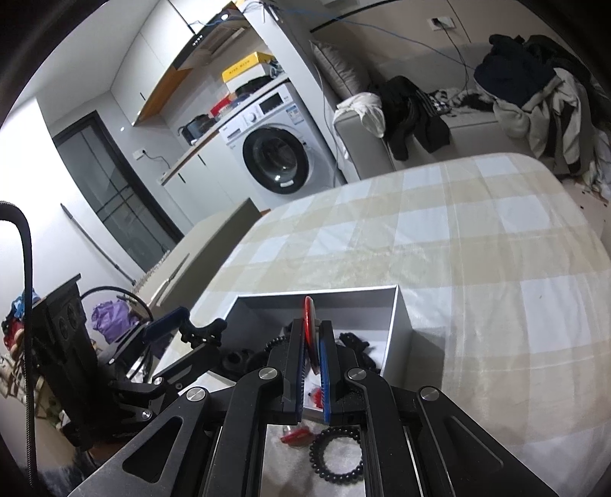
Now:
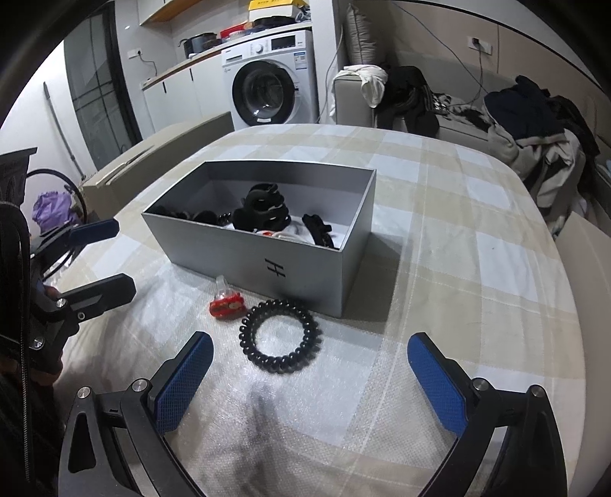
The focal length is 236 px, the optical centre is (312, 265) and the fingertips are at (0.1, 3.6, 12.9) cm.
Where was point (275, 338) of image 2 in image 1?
[340, 457]
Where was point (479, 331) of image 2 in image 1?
[526, 410]
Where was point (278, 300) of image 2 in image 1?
[337, 427]
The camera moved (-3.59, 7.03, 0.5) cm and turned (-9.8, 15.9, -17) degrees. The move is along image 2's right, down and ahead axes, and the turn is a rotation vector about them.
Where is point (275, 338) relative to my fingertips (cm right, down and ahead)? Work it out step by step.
Match in image 1: (340, 457)
Lens distortion: too large to triangulate
Depth ≈ 15.2 cm
Right of the camera ≈ -2.5 cm
Down from the camera ≈ 4.9 cm
From the fingertips = (right, down, depth) - fingertips = (-2.5, 4.9, 15.2) - (0.1, 3.6, 12.9) = (-2.6, 1.3, 2.3) cm
Between the fingers? no
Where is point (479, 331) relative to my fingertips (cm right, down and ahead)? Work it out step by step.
Match in image 1: (526, 410)
Lens distortion: too large to triangulate
Depth ≈ 13.6 cm
Right of the camera ≈ 12.2 cm
Down from the camera ≈ 4.8 cm
From the fingertips = (right, down, depth) - fingertips = (12.2, 4.8, 13.6) - (0.1, 3.6, 12.9) = (12.1, 1.2, 0.7) cm
Between the fingers? no
